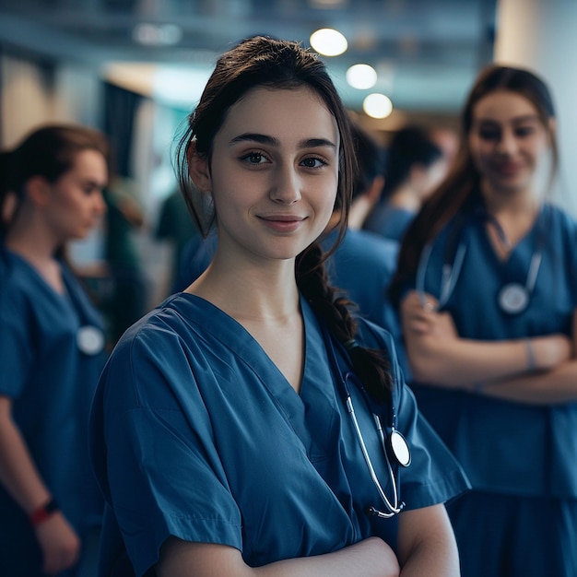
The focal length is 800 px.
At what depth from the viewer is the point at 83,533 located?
208 centimetres

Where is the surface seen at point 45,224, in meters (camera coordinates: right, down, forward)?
(-0.64, -0.17, 2.13)

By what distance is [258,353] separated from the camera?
102cm

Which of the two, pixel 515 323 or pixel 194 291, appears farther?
pixel 515 323

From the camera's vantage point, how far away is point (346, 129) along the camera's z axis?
1.08 m

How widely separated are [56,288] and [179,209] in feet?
8.84

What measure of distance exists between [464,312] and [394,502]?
30.0 inches

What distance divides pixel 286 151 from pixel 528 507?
3.29 ft

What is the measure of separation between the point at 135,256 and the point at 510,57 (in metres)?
3.31

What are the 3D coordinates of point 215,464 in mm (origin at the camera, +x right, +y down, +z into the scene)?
(-83, 198, 907)

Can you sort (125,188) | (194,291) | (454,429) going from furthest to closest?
(125,188) > (454,429) > (194,291)

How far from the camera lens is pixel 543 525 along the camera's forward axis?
5.25 ft

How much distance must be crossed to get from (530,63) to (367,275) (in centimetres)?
123

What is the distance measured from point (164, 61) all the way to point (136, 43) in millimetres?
338

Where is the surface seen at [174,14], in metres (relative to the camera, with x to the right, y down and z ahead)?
(-0.83, -2.00, 5.85)

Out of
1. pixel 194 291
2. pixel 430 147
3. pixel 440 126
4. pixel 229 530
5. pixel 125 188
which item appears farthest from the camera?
pixel 440 126

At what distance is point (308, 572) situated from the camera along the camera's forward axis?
36.0 inches

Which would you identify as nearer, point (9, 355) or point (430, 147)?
point (9, 355)

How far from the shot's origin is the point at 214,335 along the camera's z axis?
1.01 m

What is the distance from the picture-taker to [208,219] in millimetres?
1144

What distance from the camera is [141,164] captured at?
22.4 ft

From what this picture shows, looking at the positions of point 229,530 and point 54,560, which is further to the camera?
point 54,560

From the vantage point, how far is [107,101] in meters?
6.99
